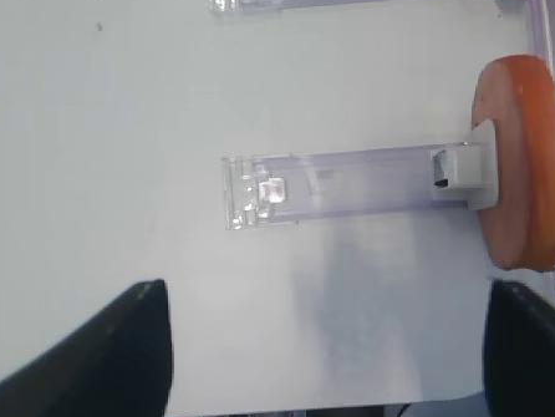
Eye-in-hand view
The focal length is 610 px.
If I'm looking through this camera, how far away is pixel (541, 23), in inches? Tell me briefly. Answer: 12.1 inches.
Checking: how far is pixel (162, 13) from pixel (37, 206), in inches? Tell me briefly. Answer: 4.7 inches
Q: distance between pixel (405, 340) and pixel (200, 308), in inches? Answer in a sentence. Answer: They're about 4.1 inches apart.
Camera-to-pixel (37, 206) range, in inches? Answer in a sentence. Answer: The depth is 13.0 inches.
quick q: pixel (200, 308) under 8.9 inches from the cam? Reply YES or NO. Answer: NO.
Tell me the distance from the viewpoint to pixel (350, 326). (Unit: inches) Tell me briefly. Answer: About 12.3 inches from the camera.
